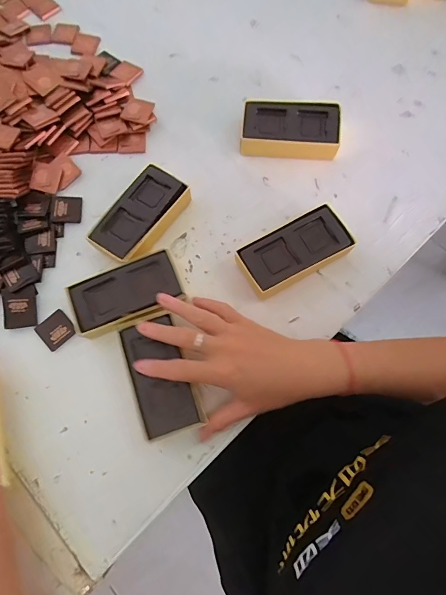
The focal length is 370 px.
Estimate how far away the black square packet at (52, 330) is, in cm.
39.5
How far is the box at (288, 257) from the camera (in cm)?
39.7
